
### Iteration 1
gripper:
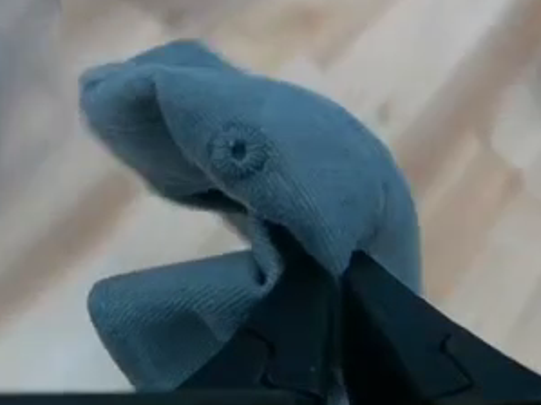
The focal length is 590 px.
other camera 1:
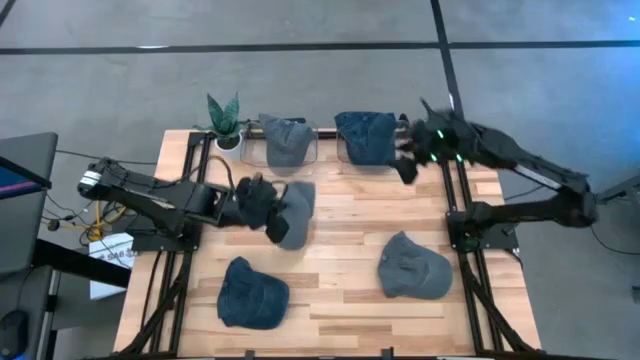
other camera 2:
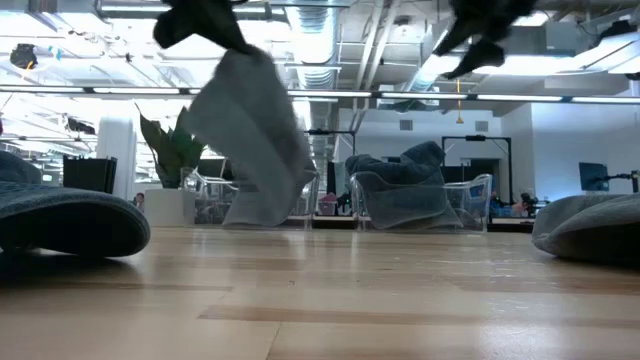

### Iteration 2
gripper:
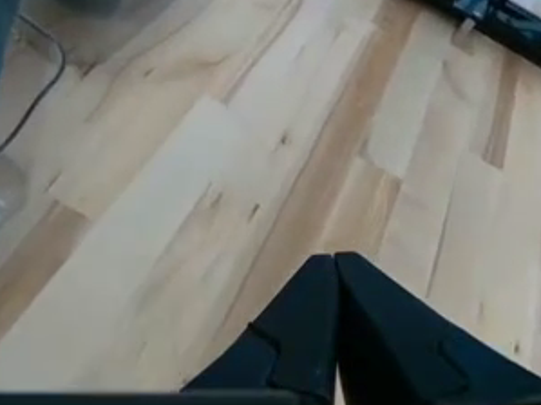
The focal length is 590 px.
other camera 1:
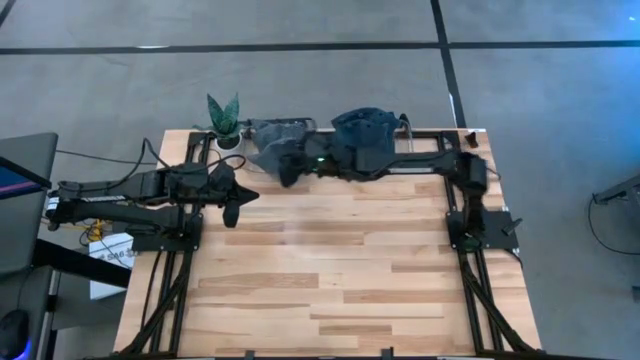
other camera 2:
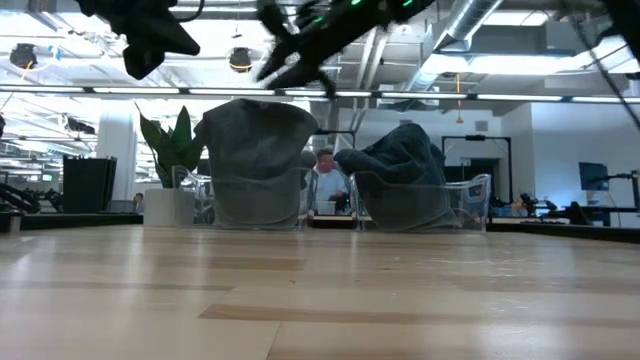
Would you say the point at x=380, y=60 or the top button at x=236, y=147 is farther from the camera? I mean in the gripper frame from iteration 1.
I'd go with the point at x=380, y=60.
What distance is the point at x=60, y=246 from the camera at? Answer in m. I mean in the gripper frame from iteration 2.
It's about 0.351 m away.
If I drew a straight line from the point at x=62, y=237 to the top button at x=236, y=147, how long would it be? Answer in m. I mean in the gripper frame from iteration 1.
That's roughly 0.256 m.
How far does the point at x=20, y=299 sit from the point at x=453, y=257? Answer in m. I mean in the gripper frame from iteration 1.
approx 0.251 m
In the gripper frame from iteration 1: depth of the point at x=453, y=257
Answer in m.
It's roughly 0.359 m from the lens.
